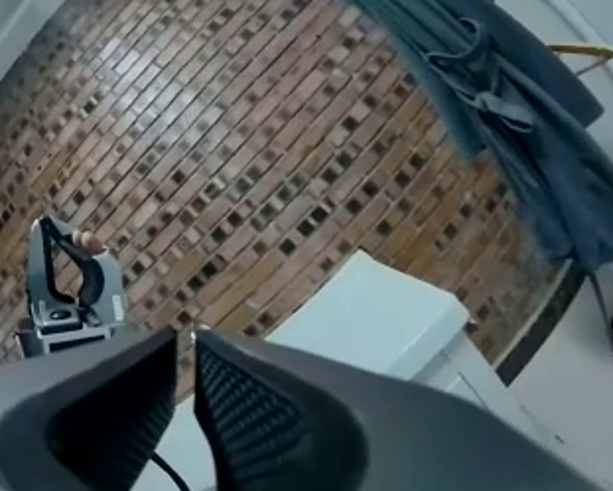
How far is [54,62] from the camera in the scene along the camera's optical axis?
775 millimetres

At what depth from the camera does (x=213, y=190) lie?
92.8cm

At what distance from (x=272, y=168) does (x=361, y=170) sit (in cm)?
28.4

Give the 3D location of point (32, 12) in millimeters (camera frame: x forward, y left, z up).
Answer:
(650, 1100, 1006)

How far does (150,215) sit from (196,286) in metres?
0.291

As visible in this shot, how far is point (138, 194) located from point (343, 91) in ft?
2.583

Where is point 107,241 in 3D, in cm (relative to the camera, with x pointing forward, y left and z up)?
(90.0, 69.2, -1.0)

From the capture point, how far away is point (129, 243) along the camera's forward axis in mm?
912

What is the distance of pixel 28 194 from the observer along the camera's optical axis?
83.1cm

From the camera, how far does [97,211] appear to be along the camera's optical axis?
0.883 meters

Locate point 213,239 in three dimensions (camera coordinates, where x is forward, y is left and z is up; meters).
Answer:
(0.947, 0.295, 0.014)

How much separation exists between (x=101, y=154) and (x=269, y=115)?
632 mm

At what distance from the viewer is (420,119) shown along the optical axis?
38.84 inches

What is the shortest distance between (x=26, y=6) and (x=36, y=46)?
19.3 cm

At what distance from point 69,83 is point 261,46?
794 millimetres

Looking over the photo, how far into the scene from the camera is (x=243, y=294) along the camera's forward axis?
980 mm

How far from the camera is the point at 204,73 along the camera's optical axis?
0.877 metres

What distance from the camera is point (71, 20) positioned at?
0.761 m
